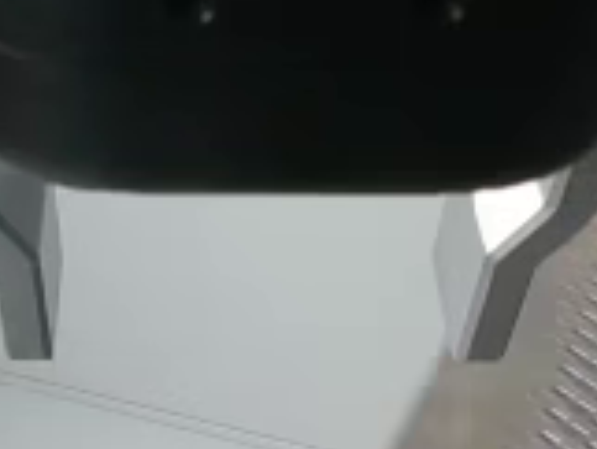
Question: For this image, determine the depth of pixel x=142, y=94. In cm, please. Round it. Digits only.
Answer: 9

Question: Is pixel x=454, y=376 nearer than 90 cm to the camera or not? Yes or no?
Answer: Yes.

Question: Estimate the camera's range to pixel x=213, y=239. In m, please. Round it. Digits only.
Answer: 1.54

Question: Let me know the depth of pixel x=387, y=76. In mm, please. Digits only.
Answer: 89

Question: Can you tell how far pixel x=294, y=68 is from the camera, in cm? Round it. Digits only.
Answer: 9

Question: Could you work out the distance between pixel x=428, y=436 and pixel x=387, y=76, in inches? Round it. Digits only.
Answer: 18

